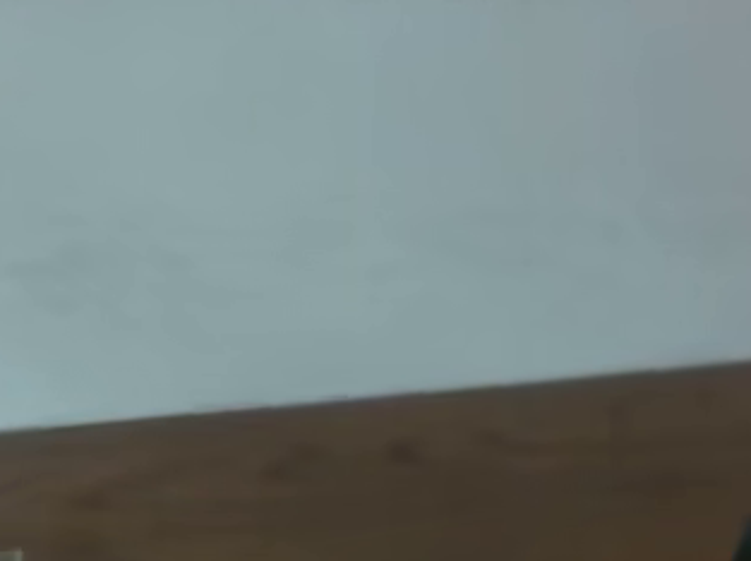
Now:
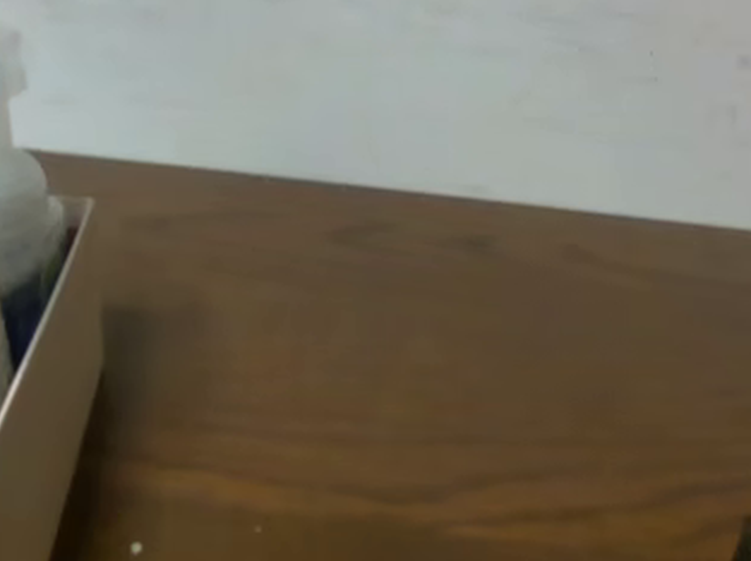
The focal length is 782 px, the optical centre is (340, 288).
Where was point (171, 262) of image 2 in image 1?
[112, 541]
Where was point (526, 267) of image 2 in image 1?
[448, 465]
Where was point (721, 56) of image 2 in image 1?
[580, 231]
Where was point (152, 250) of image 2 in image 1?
[93, 530]
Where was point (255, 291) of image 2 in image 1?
[196, 557]
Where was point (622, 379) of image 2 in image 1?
out of view
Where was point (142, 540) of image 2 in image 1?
out of view
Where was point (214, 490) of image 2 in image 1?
out of view
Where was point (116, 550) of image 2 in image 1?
out of view
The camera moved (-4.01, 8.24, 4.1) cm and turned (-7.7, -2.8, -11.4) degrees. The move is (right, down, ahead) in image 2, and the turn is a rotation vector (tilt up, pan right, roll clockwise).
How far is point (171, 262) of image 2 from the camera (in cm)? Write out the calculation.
In image 1: (112, 541)
Lens distortion: small
Without the rotation = (112, 541) rotated by (7.7, 2.8, 11.4) degrees = (126, 384)
Parallax in y = 384 - 262 = 122 px
Pixels from centre = 384 - 288 = 96 px
Depth = (focal length * move down - pixels from centre * move ahead) / parallax = (782 * 8.24 - 96 * 4.1) / 122 = (6443.68 - 393.6) / 122 = 6050.08 / 122 = 49.6 cm
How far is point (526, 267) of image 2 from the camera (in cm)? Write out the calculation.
In image 1: (448, 465)
Lens distortion: small
Without the rotation = (448, 465) rotated by (7.7, 2.8, 11.4) degrees = (458, 380)
Parallax in y = 380 - 267 = 113 px
Pixels from centre = 380 - 288 = 92 px
Depth = (focal length * move down - pixels from centre * move ahead) / parallax = (782 * 8.24 - 92 * 4.1) / 113 = (6443.68 - 377.2) / 113 = 6066.48 / 113 = 53.7 cm
